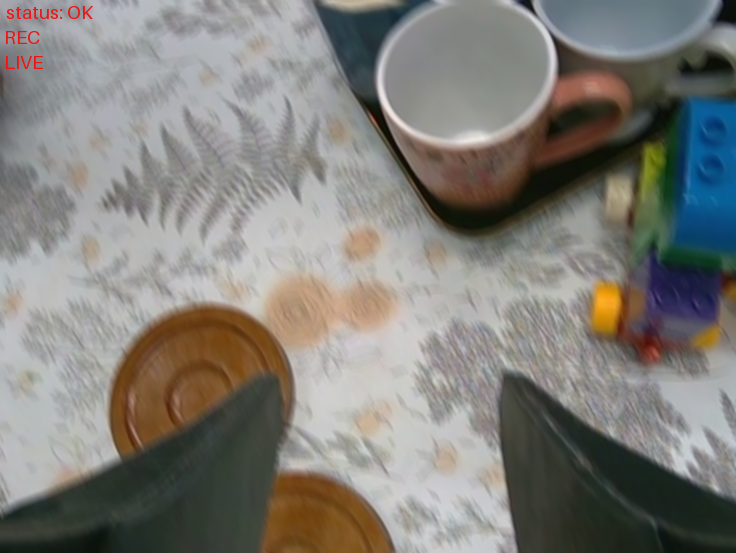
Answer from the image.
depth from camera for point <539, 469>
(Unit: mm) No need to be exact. 104 mm
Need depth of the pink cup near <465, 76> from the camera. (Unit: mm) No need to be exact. 332 mm
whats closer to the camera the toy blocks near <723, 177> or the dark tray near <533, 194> the toy blocks
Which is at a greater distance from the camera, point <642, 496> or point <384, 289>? point <384, 289>
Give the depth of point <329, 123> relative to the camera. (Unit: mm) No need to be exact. 432 mm
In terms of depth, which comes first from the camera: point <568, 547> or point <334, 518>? point <568, 547>
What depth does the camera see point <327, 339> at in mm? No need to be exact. 384 mm
